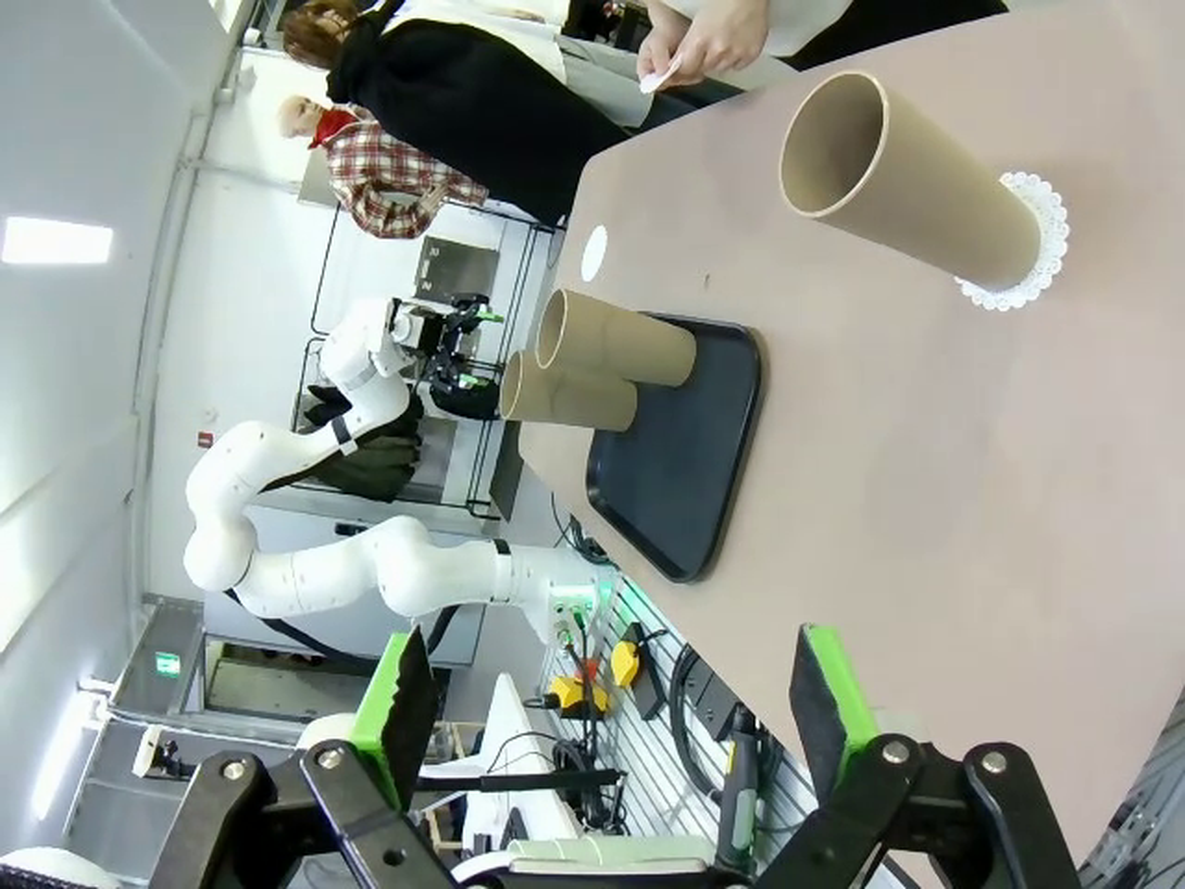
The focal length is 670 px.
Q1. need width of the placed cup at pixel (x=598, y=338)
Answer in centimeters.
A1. 6.7

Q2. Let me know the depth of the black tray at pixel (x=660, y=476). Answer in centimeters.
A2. 75.2

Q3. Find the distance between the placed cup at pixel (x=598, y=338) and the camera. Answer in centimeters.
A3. 66.0

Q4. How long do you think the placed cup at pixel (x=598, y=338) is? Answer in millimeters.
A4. 172

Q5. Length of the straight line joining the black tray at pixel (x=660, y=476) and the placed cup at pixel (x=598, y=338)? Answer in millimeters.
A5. 181

